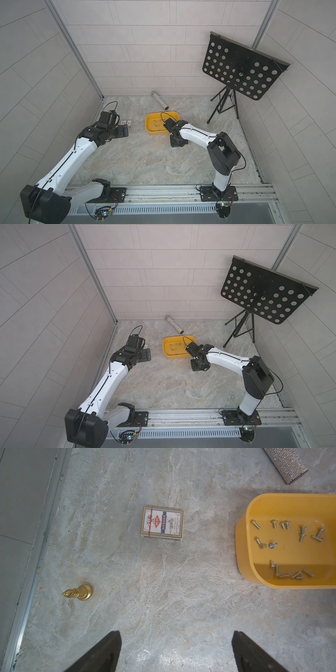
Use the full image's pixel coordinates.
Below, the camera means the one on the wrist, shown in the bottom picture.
sideways alignment to the screws located at <302, 530> (millimetres):
283 to the right
Cam-frame fingertip up/down to face the screws located at <302, 530>:
up
the screws located at <302, 530> ahead of fingertips along the approach axis (millimetres):
226
